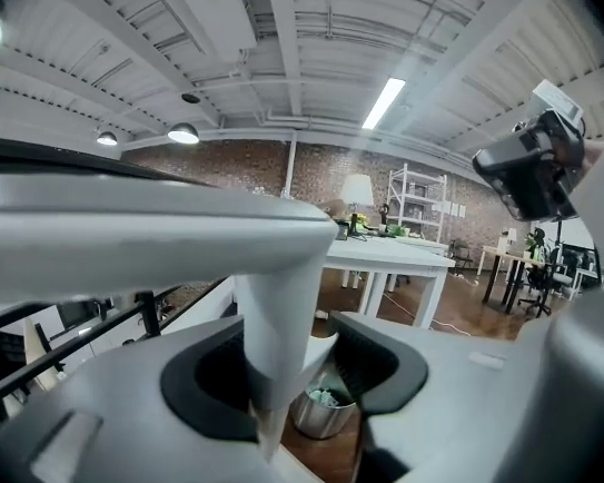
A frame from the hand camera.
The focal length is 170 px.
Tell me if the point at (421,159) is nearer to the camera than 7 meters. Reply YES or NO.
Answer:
YES
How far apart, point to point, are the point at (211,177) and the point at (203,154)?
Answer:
0.7 meters
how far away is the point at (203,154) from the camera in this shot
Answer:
3.3 meters
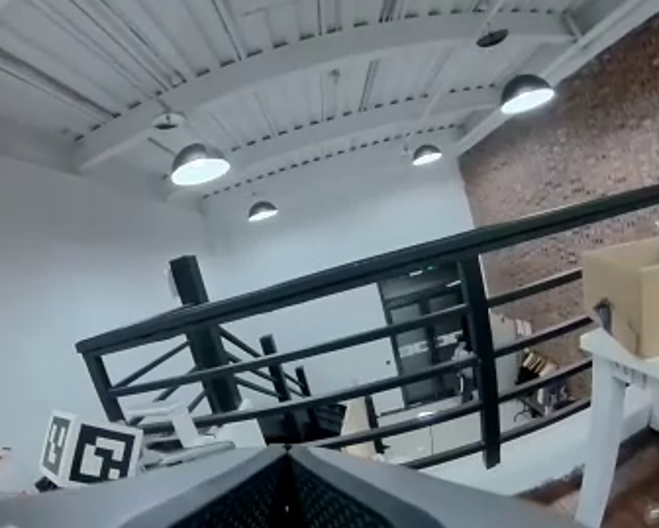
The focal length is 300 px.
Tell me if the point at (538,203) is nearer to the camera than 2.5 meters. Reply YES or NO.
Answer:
NO
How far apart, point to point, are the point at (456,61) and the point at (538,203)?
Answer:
2.4 meters
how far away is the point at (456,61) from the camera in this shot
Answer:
3.3 meters
